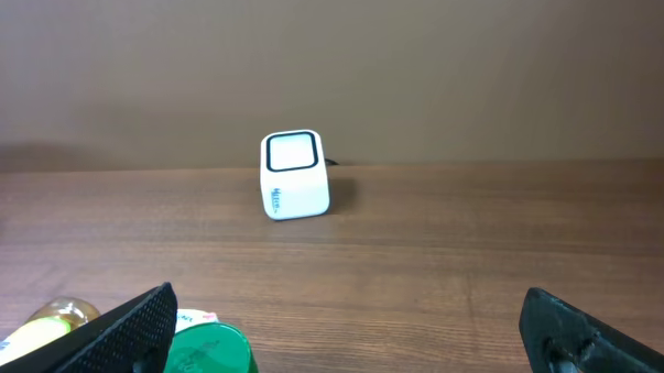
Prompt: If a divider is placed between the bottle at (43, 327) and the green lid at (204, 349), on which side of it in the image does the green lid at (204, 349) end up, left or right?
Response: right

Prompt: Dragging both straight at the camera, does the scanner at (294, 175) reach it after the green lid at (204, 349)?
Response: yes

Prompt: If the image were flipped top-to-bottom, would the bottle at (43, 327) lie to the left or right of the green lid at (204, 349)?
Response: left

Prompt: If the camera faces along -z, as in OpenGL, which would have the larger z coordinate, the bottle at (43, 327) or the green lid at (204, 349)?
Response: the green lid

